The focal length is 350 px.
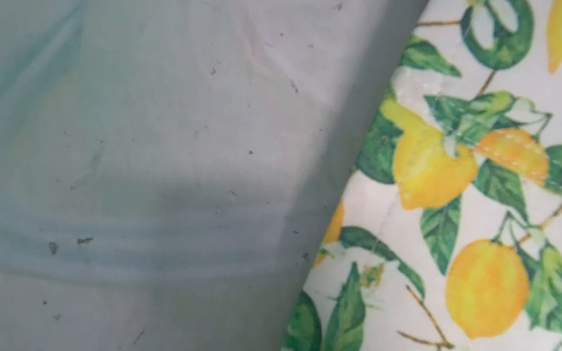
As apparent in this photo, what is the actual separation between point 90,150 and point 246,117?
46 millimetres

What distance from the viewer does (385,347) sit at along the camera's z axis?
0.091 metres

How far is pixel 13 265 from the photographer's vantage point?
0.093 m

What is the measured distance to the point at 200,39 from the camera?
10.7 cm

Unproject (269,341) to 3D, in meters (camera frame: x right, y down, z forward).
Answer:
(-0.003, 0.044, 0.094)

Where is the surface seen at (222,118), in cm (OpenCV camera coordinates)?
(-1.8, -1.5, 10.4)

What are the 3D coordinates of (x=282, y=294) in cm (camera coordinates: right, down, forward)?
(0.0, 3.2, 9.6)

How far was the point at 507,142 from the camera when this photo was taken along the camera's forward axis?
0.327 feet

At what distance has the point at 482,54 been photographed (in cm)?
10.2

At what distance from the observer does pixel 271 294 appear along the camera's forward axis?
0.096 meters

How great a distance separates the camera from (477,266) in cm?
9.5

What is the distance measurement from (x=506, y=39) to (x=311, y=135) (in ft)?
0.191

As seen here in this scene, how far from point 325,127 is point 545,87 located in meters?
0.060

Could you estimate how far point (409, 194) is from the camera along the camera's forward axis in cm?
9.7

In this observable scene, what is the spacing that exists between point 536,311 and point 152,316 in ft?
0.344

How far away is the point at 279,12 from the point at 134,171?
0.202 ft

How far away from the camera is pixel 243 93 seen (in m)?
0.105
